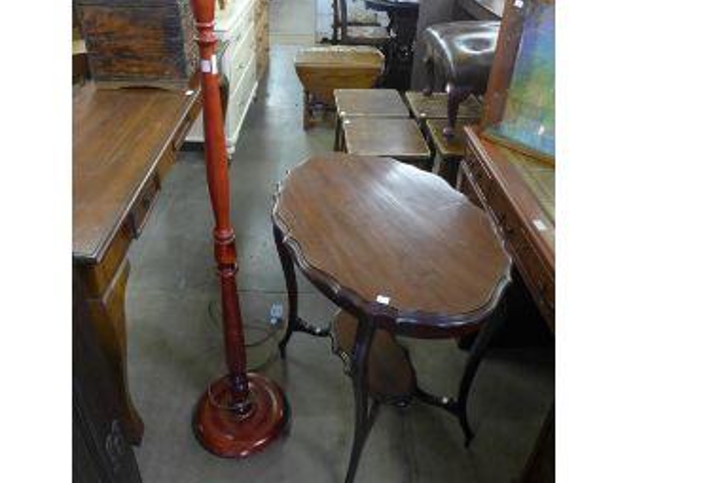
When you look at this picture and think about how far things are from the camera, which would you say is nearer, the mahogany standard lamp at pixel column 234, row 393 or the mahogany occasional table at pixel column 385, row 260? The mahogany occasional table sits closer.
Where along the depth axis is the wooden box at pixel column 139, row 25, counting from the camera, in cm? Roughly 187cm from the viewpoint.
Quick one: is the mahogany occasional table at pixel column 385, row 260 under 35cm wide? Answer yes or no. No.
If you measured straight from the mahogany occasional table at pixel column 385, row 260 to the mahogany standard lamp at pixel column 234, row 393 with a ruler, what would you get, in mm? Around 672mm, point to point.
